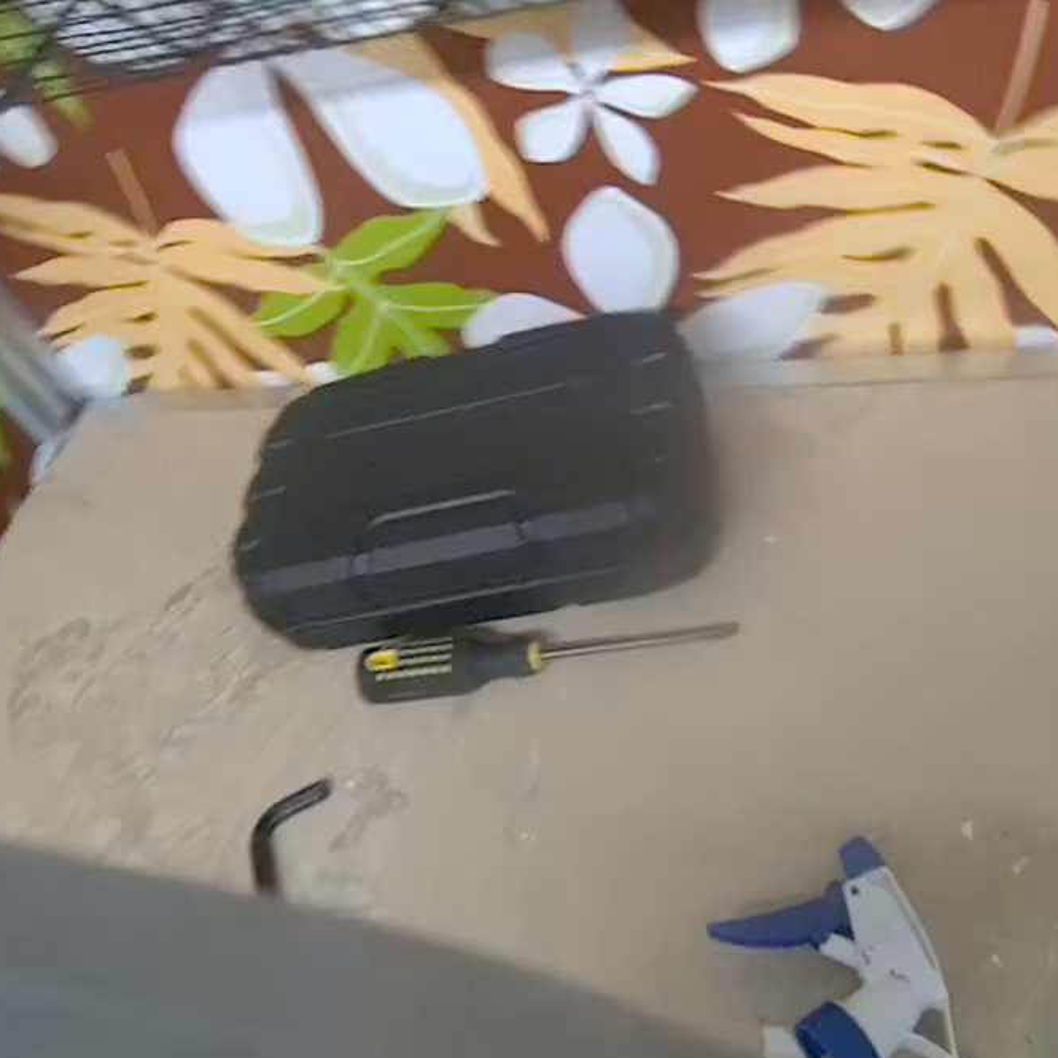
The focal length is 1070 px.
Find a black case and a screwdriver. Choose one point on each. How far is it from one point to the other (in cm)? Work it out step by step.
Black case: pixel (487, 484), depth ≈ 52.2 cm
Screwdriver: pixel (433, 662), depth ≈ 53.0 cm
Offset in the image plane ≈ 8.6 cm
Depth offset = 53.0 - 52.2 = 0.8 cm
Straight-line distance = sqrt(offset in the image plane^2 + depth offset^2) = sqrt(8.6^2 + 0.8^2) = 8.6 cm
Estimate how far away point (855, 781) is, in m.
0.455
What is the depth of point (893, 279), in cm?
57.3
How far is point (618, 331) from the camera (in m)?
0.558
